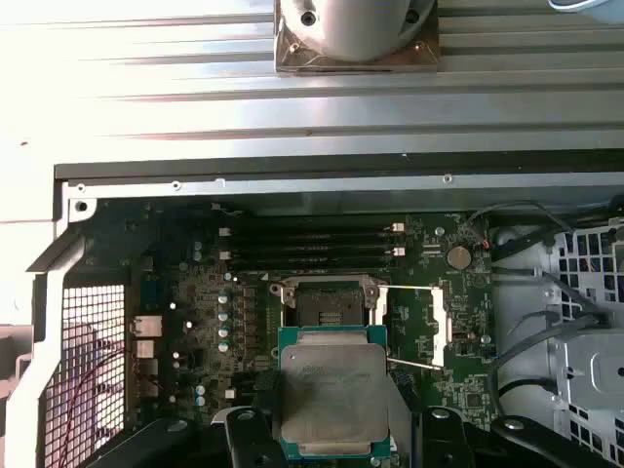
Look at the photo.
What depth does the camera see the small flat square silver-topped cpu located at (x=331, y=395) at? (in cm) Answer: 15.8 centimeters
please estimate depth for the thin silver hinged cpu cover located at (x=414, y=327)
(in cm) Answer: 33.5 centimeters
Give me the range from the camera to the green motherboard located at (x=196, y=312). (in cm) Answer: 33.9 centimeters
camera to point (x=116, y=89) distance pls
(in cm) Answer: 38.0 centimeters
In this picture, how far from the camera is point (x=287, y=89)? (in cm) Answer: 37.8 centimeters
